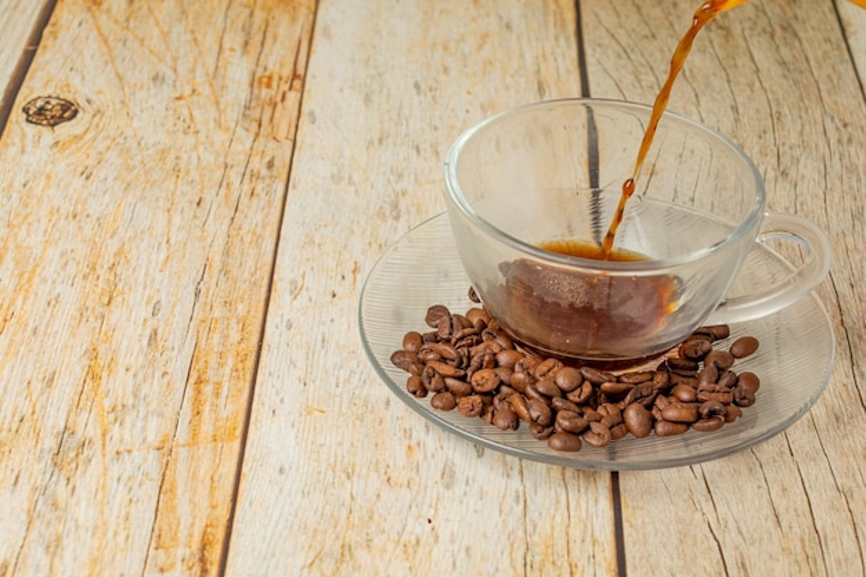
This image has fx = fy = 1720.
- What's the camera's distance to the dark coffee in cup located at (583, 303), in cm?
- ~48.6 cm.
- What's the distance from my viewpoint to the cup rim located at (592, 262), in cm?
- ~46.8 cm.
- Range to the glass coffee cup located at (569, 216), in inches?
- ~22.1 in.
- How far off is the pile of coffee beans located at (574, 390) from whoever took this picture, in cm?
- ~48.8 cm.
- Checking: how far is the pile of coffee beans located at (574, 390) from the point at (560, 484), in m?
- ~0.027 m.
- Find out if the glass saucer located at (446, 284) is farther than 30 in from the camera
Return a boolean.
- False
